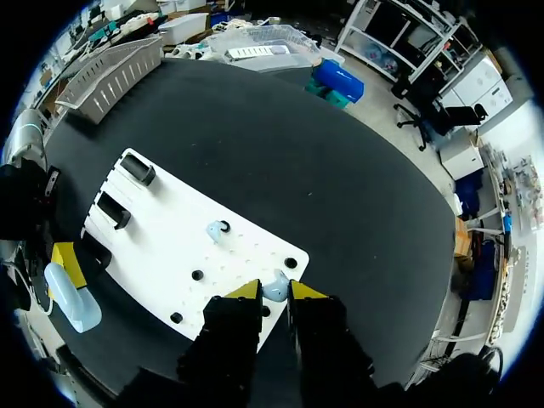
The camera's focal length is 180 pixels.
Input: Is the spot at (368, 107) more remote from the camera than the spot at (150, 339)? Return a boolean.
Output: True
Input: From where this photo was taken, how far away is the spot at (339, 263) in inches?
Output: 8.3
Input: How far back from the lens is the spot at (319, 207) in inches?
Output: 8.8
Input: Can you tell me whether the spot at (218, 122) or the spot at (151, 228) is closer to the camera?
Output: spot at (151, 228)
